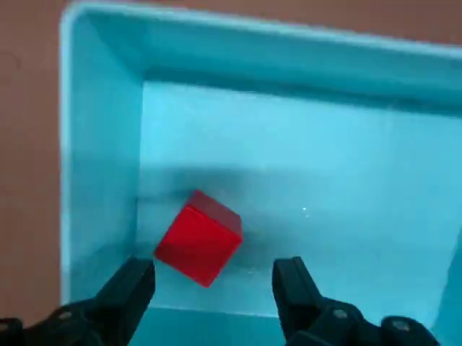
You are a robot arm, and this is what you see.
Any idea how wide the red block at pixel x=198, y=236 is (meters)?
Around 0.048 meters.

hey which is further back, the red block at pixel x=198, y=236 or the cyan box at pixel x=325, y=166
The cyan box.

